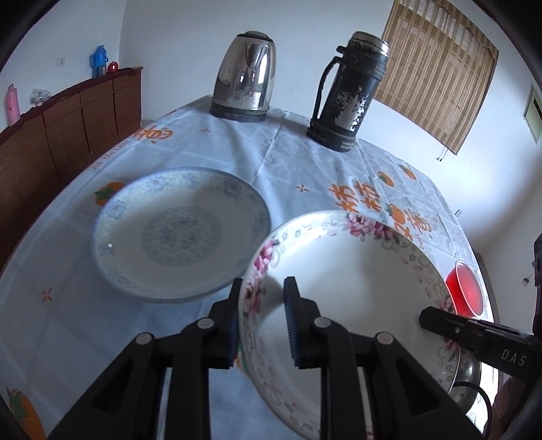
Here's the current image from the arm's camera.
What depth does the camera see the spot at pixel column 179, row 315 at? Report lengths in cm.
16.3 cm or so.
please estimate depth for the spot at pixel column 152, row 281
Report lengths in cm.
Roughly 15.2 cm from the viewpoint.
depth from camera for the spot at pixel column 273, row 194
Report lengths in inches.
Somewhere near 11.8 in.
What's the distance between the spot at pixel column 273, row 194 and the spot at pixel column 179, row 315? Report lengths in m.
About 0.208 m, straight-line.
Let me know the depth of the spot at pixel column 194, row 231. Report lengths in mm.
Approximately 203 mm.
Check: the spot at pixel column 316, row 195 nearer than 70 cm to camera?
Yes
